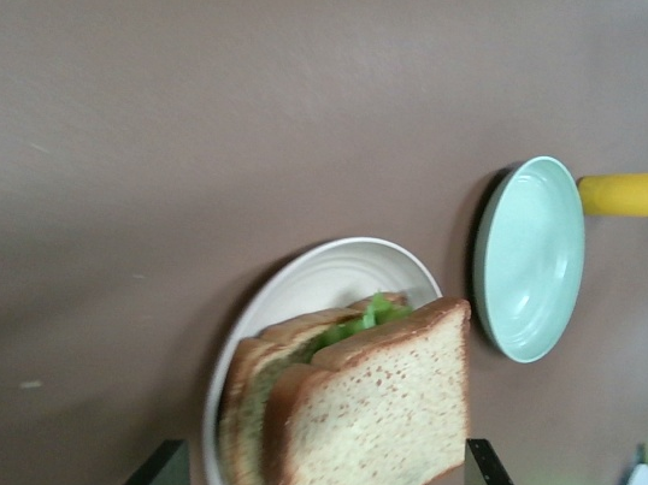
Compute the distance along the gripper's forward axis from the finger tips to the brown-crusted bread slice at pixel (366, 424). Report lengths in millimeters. about 85 millimeters
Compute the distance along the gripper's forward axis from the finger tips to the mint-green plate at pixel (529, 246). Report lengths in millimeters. about 312 millimeters
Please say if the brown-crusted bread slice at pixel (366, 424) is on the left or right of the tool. right
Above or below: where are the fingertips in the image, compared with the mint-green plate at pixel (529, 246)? below
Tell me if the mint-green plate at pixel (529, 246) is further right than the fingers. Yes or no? yes
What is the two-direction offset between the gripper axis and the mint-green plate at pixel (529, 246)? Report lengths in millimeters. 182 millimeters right, 61 millimeters up
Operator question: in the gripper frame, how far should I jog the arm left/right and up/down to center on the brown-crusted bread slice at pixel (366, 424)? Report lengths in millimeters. 15 millimeters right, 27 millimeters down
